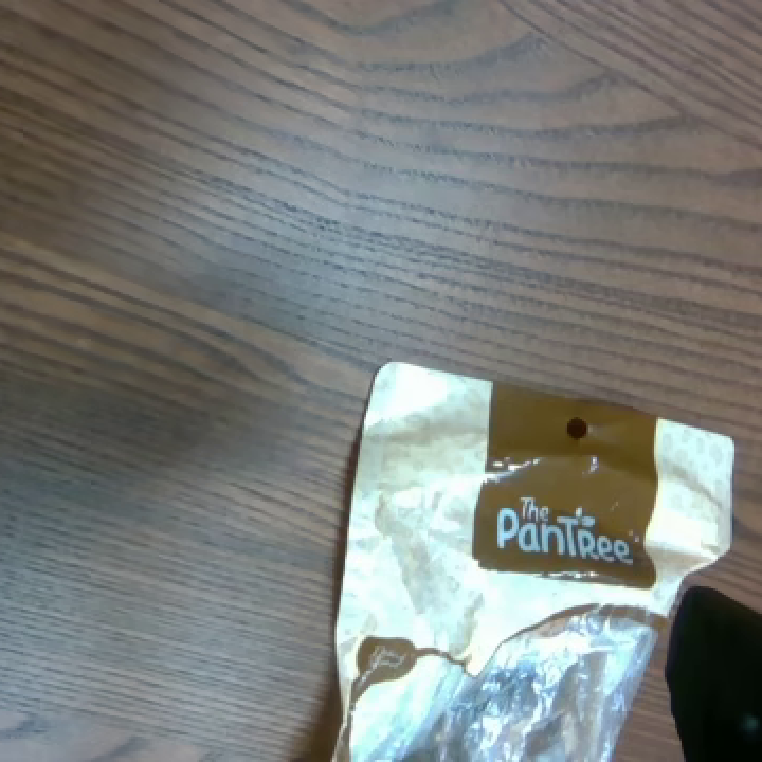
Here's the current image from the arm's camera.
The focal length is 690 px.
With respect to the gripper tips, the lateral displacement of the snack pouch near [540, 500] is 9.2 centimeters right.
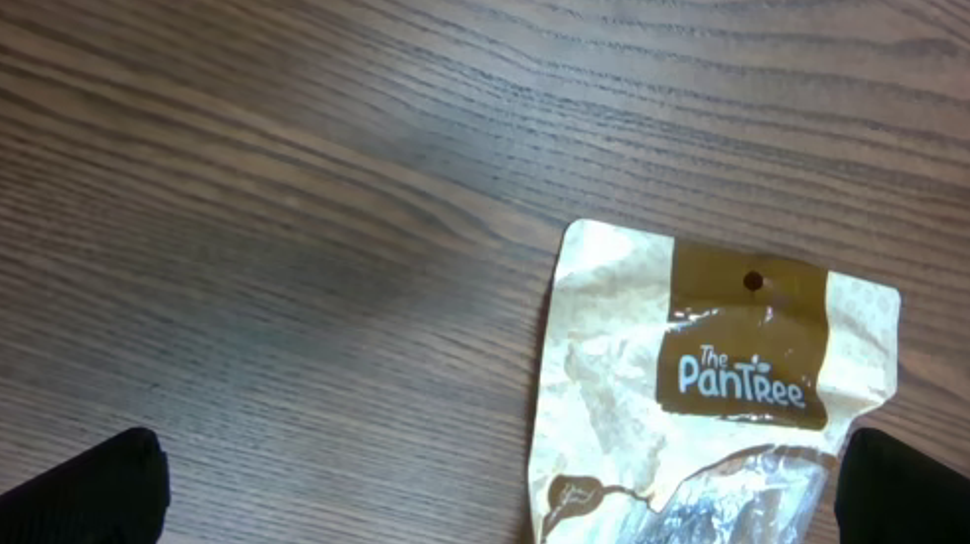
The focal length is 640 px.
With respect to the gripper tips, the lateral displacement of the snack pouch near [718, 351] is 9.2 centimeters right.
